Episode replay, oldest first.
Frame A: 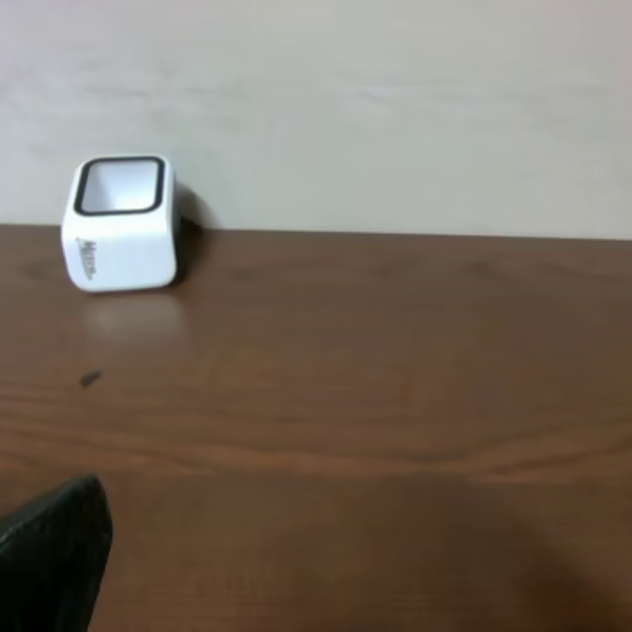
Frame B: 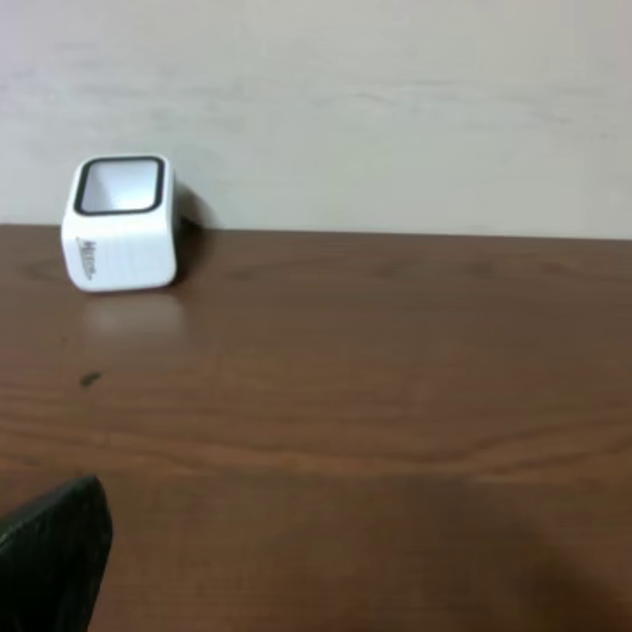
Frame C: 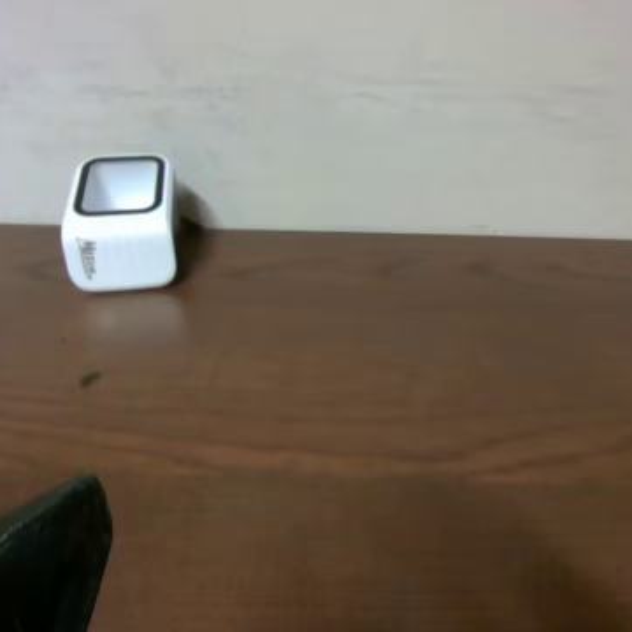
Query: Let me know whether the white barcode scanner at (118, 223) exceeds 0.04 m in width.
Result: Yes.
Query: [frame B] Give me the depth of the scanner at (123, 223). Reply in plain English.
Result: Looking through the camera, the scanner at (123, 223) is about 0.468 m away.
